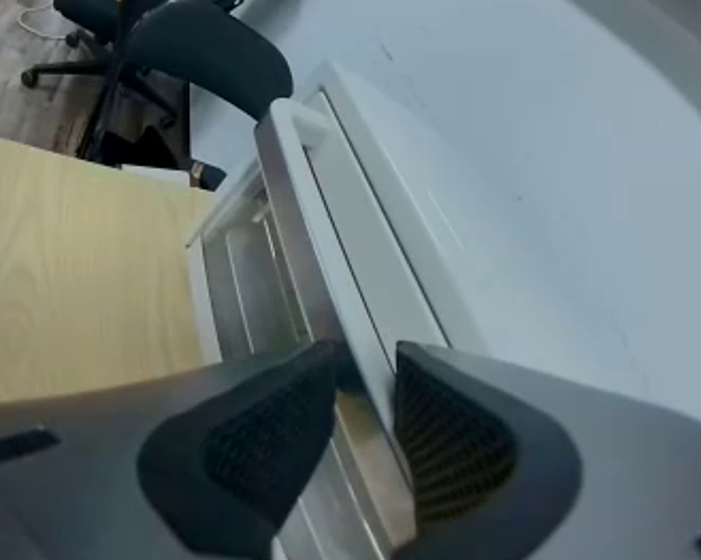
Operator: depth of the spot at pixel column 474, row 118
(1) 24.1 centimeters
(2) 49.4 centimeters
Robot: 2
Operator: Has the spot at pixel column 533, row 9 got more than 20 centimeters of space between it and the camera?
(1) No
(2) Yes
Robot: 2
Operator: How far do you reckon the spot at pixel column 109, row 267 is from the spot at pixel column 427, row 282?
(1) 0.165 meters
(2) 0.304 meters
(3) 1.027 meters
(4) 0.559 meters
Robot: 2
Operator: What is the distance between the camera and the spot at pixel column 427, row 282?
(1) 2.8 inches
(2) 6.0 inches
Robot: 2
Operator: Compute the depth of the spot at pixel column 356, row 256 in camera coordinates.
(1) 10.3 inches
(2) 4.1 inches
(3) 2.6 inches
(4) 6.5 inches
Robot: 4
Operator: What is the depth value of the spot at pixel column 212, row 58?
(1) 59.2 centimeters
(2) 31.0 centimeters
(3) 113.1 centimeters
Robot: 1
